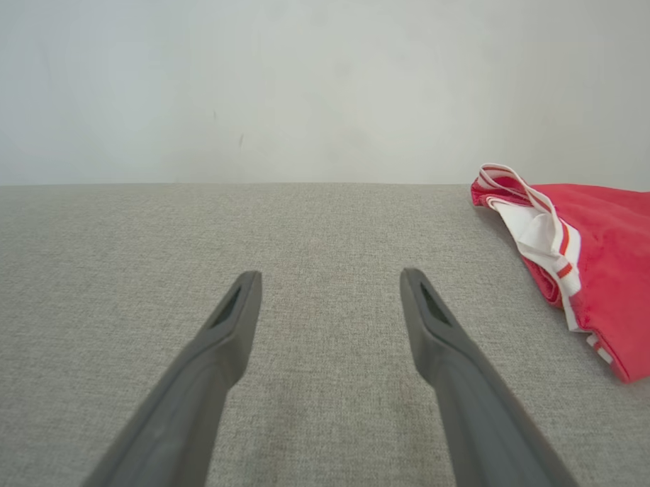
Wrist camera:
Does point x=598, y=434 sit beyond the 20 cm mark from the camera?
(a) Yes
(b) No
b
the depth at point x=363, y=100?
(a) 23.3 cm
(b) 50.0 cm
b
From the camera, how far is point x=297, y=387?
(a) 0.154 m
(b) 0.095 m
a
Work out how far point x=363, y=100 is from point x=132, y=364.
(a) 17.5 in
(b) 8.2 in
a
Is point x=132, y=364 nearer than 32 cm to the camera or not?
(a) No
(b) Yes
b
